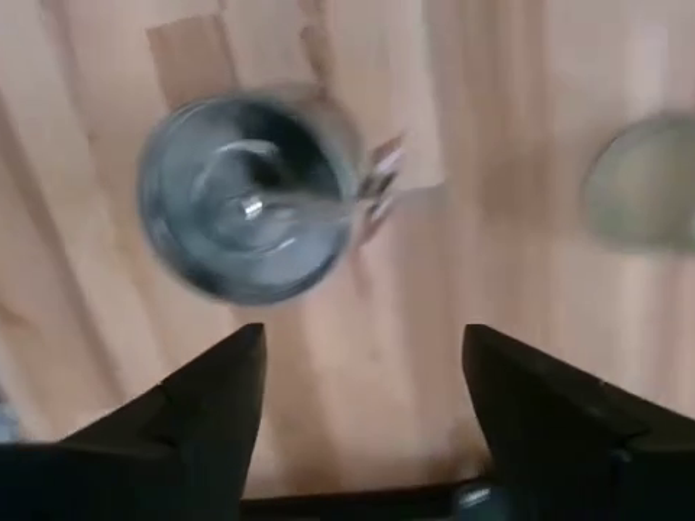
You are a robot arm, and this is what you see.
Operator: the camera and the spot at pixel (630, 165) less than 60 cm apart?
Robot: yes
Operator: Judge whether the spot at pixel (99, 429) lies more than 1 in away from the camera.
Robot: yes
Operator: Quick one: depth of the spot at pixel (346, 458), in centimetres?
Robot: 30.3
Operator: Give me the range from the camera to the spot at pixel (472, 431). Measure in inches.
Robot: 11.4
